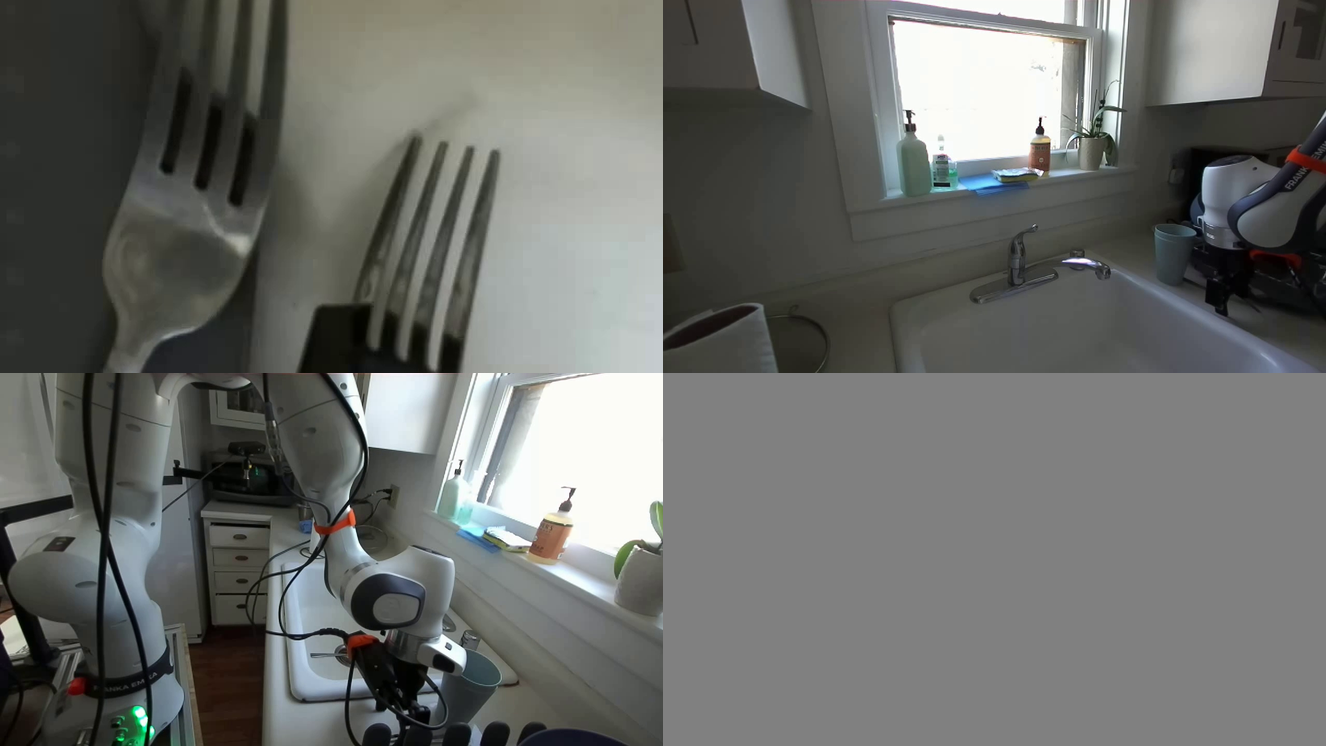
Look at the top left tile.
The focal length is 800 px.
**Question:** Please report the distance between the lens and the small silver fork at (x=428, y=276). (Unit: cm)
**Answer:** Maybe 15 cm.

**Question:** Distance of the larger silver fork at (x=184, y=243) from the lens? (Unit: cm)
**Answer:** 15 cm from the camera.

**Question:** Estimate how far the small silver fork at (x=428, y=276) lies from the larger silver fork at (x=184, y=243) in the physical scene. (Unit: cm)
**Answer:** That's roughly 5 cm.

**Question:** Camera distance of the spot at (x=267, y=292)? (Unit: cm)
**Answer:** It's roughly 17 cm from the lens.

